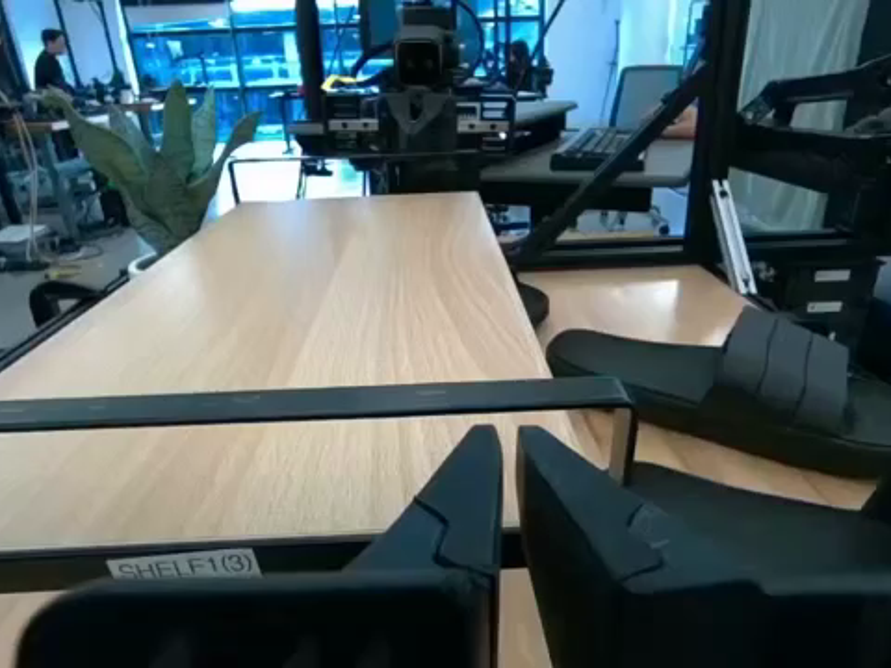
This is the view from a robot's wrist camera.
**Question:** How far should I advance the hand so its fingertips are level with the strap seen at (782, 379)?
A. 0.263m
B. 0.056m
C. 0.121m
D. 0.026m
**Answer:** A.

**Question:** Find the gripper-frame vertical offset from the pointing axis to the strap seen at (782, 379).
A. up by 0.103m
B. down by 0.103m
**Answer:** B.

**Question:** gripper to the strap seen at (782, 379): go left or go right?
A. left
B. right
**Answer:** B.

